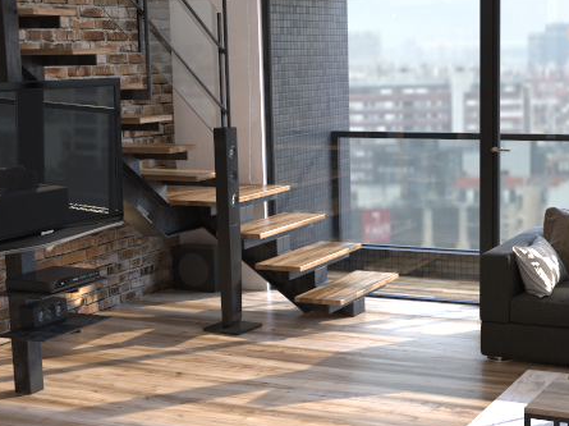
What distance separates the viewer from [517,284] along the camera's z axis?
591cm

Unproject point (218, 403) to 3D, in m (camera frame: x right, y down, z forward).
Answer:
(-0.31, 0.90, 5.36)

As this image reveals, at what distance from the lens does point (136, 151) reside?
6.54 metres

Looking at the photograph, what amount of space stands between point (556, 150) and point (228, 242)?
6.85ft

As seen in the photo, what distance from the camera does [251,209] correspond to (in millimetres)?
7435

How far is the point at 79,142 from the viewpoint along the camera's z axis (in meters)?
5.66

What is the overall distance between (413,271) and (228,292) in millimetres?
1373

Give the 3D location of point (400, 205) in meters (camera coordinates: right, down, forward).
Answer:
(0.76, -0.05, 7.41)

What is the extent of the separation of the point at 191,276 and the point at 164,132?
40.1 inches

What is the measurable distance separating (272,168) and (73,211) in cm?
238

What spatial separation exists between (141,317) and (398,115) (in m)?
2.09

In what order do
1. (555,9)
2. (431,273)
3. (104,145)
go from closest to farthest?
(104,145) < (555,9) < (431,273)

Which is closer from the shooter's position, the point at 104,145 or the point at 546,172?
the point at 104,145

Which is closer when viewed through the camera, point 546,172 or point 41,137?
point 41,137

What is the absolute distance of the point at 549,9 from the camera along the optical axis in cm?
680

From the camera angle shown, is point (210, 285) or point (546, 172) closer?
point (546, 172)

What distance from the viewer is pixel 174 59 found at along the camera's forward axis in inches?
249

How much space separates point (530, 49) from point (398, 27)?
876 mm

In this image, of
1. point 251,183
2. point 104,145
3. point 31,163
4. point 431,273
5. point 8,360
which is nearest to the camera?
point 31,163

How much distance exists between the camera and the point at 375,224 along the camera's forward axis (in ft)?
24.7

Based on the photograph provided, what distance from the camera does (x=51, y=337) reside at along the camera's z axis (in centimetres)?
533

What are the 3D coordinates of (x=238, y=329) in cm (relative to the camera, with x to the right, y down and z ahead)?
(-27, 69, 673)

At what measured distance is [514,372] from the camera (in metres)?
5.68
